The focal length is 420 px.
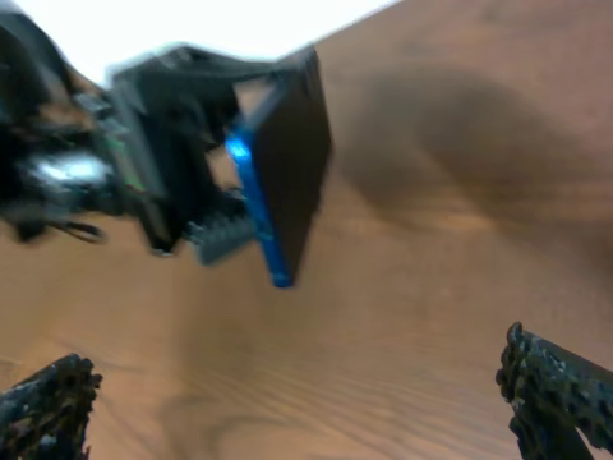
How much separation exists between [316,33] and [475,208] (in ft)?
1.40

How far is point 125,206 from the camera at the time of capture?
0.23 meters

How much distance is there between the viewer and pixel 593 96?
1.073ft

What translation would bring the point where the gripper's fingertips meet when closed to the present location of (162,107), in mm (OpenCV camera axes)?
(-66, -95, 107)

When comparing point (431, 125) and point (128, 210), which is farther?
point (431, 125)

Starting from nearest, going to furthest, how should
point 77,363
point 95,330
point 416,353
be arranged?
point 77,363
point 416,353
point 95,330

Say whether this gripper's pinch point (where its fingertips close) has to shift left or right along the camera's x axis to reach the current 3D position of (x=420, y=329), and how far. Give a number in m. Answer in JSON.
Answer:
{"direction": "right", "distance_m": 0.094}

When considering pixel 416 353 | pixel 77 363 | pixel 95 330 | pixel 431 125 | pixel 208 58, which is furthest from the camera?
pixel 95 330

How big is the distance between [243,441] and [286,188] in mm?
290

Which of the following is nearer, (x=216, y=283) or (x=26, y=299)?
(x=216, y=283)

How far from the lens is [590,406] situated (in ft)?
0.23

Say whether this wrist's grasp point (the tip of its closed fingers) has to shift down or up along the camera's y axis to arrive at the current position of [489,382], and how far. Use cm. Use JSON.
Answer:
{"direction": "down", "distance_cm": 6.6}

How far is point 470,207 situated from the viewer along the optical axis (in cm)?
34.8

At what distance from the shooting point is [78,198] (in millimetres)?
230

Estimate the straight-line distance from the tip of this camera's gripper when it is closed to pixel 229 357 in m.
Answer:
0.37

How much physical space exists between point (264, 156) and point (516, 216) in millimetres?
230

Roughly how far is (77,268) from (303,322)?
64.9cm

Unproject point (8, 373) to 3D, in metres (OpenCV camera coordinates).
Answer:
(-0.590, 0.285, 0.778)

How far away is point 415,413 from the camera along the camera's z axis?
0.30 metres

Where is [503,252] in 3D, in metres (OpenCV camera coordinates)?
(0.145, 0.016, 0.314)

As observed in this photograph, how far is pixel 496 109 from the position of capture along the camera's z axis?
14.84 inches

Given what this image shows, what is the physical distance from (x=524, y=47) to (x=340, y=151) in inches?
7.92

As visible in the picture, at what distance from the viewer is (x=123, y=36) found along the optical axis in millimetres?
743

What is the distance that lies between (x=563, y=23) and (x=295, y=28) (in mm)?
383

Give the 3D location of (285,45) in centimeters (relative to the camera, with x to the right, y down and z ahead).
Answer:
(-3.5, -30.2, 67.2)

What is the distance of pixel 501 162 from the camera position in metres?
0.35
